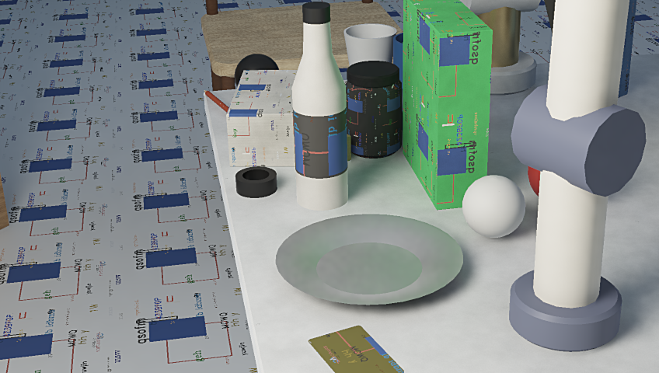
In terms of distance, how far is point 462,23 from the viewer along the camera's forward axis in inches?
44.97

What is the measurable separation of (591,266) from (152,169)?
6.723 ft

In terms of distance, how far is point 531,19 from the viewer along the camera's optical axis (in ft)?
13.235

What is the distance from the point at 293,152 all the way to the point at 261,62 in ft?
0.793

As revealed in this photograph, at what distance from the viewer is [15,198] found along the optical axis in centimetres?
270.3

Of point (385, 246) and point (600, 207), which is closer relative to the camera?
point (600, 207)

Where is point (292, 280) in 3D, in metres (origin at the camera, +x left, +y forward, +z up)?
(0.036, 1.030, -0.092)

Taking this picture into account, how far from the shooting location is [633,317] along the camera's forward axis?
985mm

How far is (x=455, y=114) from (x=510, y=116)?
322mm

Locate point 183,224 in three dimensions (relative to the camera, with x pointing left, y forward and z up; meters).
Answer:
(0.350, 2.542, -0.092)

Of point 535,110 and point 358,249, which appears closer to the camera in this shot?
point 535,110

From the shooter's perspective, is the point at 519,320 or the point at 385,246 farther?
the point at 385,246

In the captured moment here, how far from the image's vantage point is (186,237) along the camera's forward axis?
2.483 m

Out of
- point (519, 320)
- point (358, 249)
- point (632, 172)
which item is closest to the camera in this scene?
point (632, 172)

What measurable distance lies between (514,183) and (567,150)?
0.839ft

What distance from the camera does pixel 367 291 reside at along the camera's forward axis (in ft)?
3.389

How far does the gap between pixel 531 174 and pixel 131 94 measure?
7.833ft

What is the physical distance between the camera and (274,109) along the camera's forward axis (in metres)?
1.303

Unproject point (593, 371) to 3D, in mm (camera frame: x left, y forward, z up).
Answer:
(-227, 909, -159)

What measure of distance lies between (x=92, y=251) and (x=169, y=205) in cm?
27.4

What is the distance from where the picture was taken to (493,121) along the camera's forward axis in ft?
4.723

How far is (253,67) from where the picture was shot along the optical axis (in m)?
1.501

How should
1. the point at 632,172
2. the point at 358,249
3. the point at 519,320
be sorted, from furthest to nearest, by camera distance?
the point at 358,249 > the point at 519,320 > the point at 632,172
